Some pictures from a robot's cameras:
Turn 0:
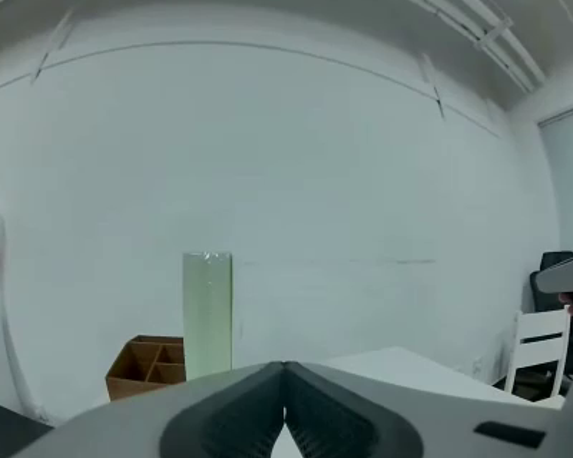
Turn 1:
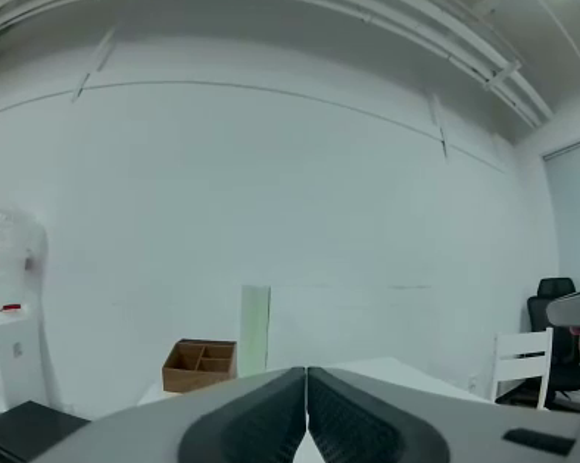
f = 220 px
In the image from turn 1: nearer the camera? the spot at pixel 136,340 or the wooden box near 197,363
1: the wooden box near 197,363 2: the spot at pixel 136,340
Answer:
1
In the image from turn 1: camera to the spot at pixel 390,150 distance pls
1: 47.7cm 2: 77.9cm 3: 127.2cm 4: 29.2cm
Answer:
3
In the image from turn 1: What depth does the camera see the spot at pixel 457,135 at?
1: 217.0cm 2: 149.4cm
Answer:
2
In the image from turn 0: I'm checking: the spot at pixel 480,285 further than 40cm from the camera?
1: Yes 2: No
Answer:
1
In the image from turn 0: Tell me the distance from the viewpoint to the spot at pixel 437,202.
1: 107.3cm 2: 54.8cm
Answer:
1
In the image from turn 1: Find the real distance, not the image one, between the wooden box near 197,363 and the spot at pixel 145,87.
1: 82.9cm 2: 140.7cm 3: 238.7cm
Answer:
2
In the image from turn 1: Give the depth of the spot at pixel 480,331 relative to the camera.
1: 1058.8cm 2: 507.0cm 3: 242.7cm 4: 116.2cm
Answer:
4
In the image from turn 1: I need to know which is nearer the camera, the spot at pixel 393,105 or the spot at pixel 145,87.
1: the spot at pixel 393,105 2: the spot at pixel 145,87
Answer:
2
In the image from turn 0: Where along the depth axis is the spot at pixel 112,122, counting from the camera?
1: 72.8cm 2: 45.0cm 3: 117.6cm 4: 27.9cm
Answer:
1
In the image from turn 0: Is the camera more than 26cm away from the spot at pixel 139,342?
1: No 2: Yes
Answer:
2
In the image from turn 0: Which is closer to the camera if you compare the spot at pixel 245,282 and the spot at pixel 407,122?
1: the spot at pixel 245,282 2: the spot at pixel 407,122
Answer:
1
